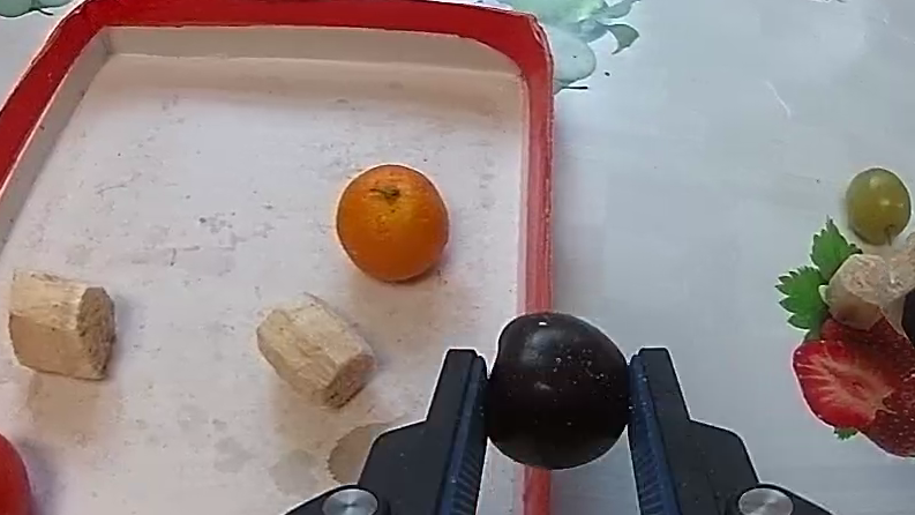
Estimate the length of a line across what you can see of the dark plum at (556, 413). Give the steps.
Actual span ≈ 2.7 cm
Endpoints: (547, 469), (573, 315)
Apparent span = sqrt((573 - 547)^2 + (469 - 315)^2) = 156 px
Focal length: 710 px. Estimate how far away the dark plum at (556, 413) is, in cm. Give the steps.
Depth = focal length * actual span / apparent span = 710 * 2.7 / 156 = 12.3 cm
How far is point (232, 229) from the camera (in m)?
0.226
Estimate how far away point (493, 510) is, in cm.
17.8
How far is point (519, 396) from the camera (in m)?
0.114
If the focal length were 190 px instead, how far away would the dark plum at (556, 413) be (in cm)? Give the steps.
Depth = focal length * actual span / apparent span = 190 * 2.7 / 156 = 3.3 cm
